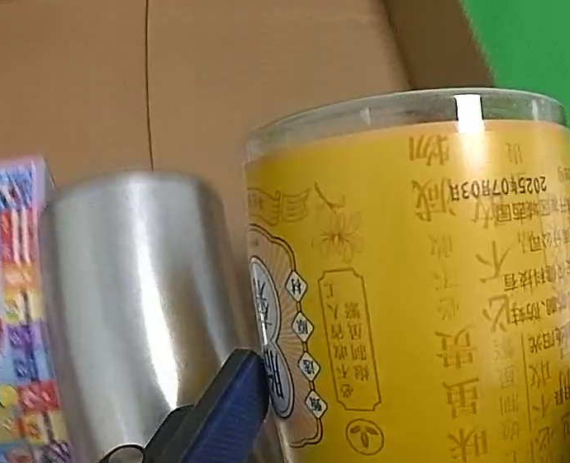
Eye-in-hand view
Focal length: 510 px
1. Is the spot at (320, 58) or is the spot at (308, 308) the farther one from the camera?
spot at (320, 58)
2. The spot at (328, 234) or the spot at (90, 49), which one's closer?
spot at (328, 234)
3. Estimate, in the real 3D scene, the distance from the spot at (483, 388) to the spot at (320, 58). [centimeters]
26.5
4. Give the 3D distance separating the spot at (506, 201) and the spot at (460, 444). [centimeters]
4.8
